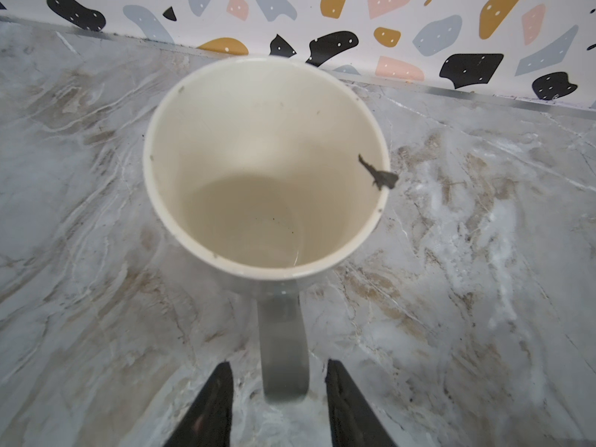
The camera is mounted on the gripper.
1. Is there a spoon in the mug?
No, it's empty.
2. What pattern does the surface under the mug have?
Grey and brown marble veining
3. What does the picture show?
A pale mug with a dark mark on its rim sits on a grey marbled surface, with its handle between two dark gripper fingertips.
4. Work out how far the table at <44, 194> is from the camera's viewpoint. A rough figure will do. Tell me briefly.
The table at <44, 194> sits about 167 mm away.
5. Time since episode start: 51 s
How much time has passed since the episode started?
51 s
